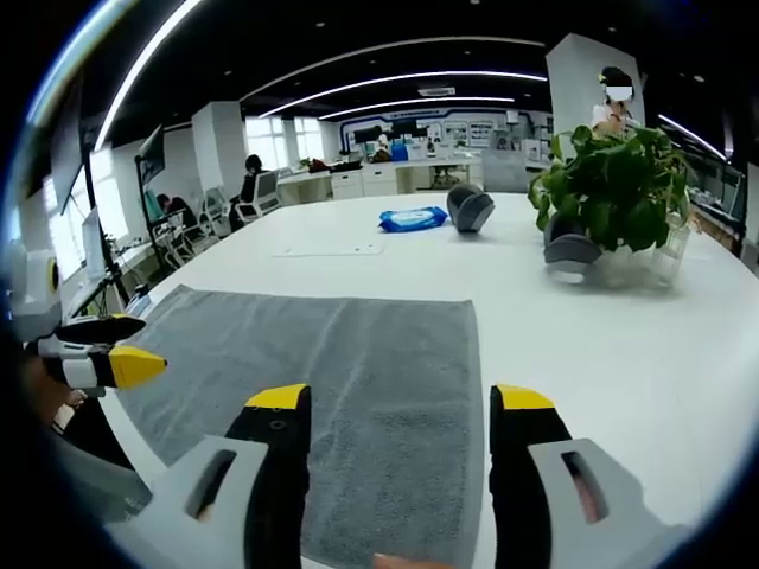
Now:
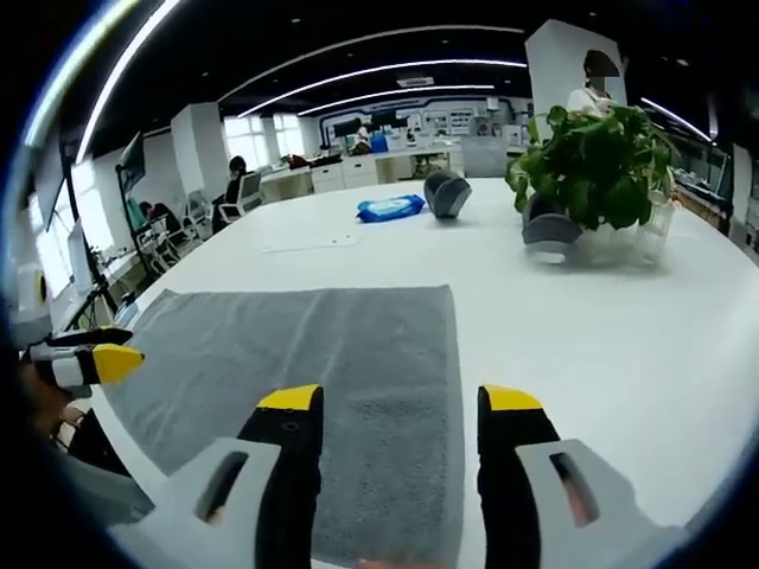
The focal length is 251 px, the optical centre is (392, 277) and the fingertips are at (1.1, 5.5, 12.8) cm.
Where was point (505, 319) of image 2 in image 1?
[526, 337]
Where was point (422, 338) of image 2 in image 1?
[445, 352]
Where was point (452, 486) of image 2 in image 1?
[470, 498]
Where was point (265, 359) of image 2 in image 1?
[284, 364]
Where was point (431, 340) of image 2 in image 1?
[453, 354]
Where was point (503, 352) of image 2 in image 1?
[523, 369]
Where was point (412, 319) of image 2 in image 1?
[435, 332]
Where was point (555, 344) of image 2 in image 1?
[573, 363]
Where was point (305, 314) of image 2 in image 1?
[327, 322]
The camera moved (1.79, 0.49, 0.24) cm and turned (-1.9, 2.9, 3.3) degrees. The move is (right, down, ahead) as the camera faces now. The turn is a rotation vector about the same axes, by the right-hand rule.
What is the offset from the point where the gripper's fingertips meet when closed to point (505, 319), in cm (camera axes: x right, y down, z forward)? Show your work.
Same point in image 1: (526, 337)
Lens distortion: too large to triangulate
Depth by eye ≈ 28.0 cm
Right of the camera ≈ 13.8 cm
Down from the camera ≈ 5.2 cm
From the fingertips = (right, down, depth) - fingertips = (13.8, 5.2, 28.0) - (1.1, 5.5, 12.8) = (12.7, -0.3, 15.2) cm
Between the fingers? no
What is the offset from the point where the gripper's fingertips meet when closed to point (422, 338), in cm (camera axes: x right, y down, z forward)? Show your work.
Same point in image 1: (445, 352)
Lens distortion: too large to triangulate
Depth by eye ≈ 27.8 cm
Right of the camera ≈ 3.4 cm
Down from the camera ≈ 7.0 cm
From the fingertips = (right, down, depth) - fingertips = (3.4, 7.0, 27.8) - (1.1, 5.5, 12.8) = (2.3, 1.5, 15.0) cm
Between the fingers? no
